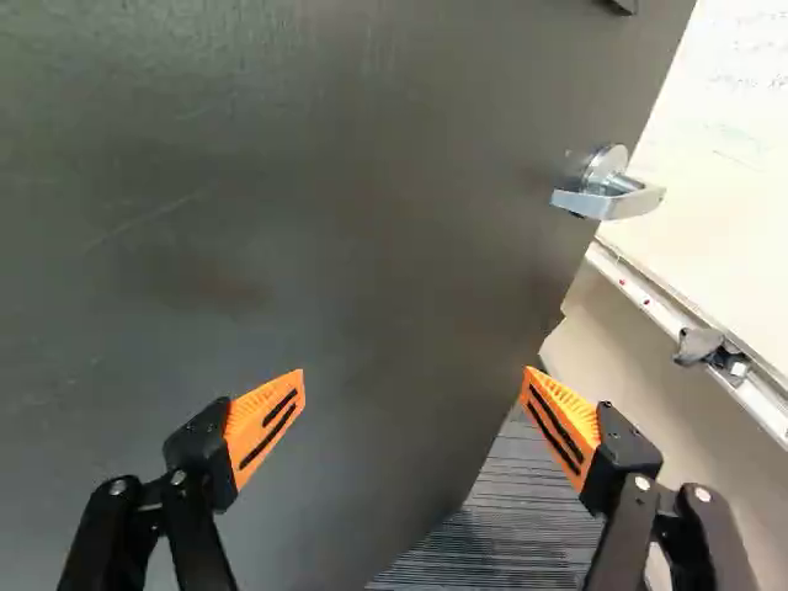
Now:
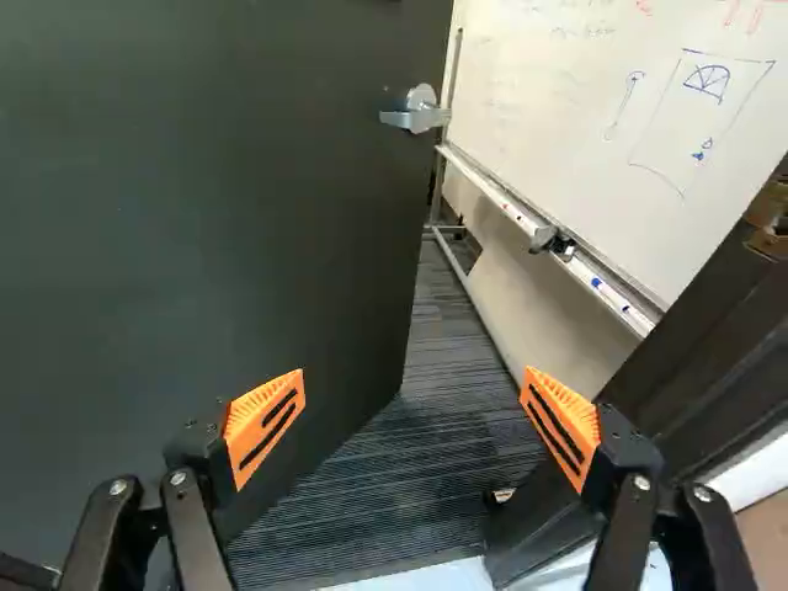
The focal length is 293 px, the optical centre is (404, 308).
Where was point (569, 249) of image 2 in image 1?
[738, 367]
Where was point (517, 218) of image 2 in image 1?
[645, 304]
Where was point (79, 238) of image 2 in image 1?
out of view
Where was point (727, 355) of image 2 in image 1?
out of view
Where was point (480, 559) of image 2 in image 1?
out of view
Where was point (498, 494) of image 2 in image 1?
out of view
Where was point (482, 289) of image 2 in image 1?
[563, 365]
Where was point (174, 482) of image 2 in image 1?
on the gripper
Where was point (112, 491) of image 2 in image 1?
on the gripper
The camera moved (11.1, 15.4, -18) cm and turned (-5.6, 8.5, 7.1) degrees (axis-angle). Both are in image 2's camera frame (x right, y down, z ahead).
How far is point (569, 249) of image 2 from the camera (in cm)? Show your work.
In image 1: (738, 367)
Lens distortion: too large to triangulate
Depth ≈ 85.3 cm
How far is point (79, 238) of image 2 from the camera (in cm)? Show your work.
In image 1: out of view, so can't triangulate
Depth ≈ 28.5 cm
